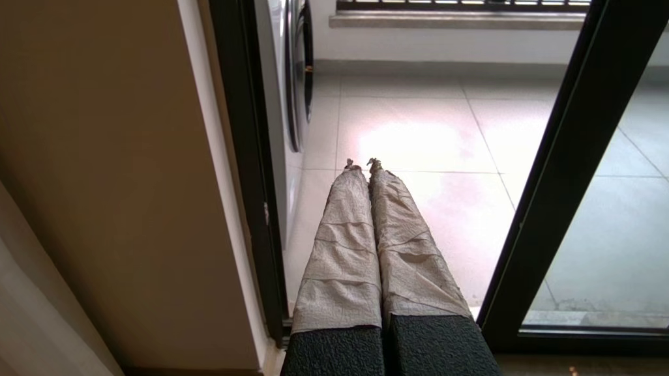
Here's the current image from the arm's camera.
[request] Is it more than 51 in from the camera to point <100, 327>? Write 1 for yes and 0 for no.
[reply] 0
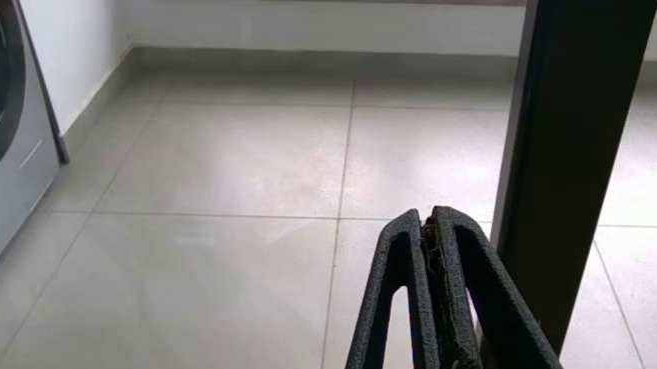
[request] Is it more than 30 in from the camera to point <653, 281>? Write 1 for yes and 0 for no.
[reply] 1
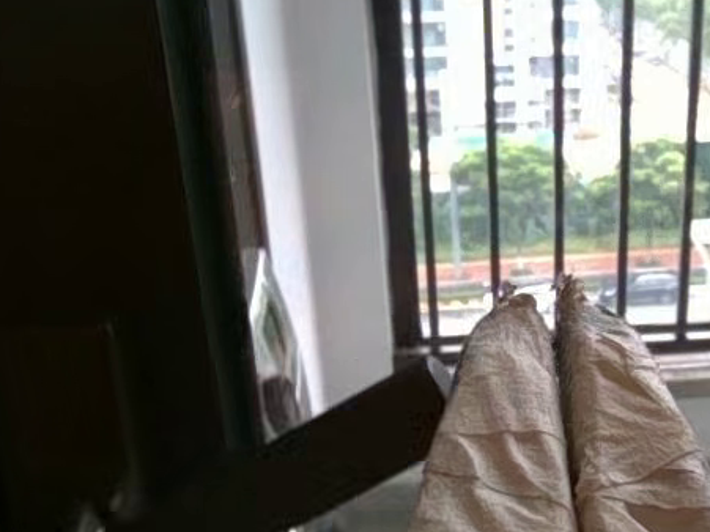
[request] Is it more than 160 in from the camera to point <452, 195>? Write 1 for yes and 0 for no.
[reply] 0
